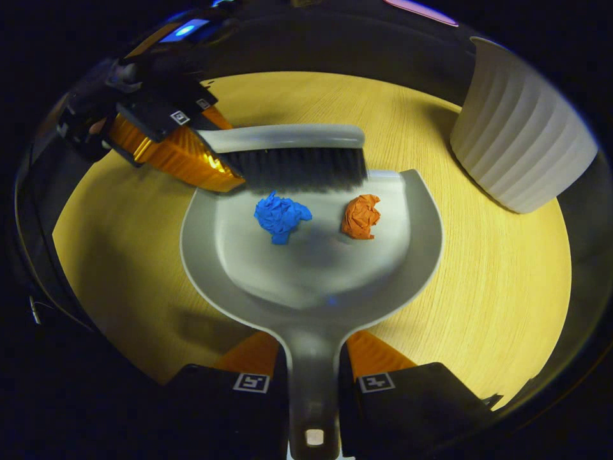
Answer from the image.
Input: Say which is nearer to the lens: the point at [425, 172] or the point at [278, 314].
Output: point at [278, 314]
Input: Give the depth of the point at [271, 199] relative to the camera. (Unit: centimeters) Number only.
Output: 16.7
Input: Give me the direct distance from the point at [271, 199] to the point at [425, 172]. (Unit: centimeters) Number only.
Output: 17.0
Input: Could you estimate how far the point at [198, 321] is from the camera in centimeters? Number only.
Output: 13.9
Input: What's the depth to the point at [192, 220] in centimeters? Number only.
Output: 15.1
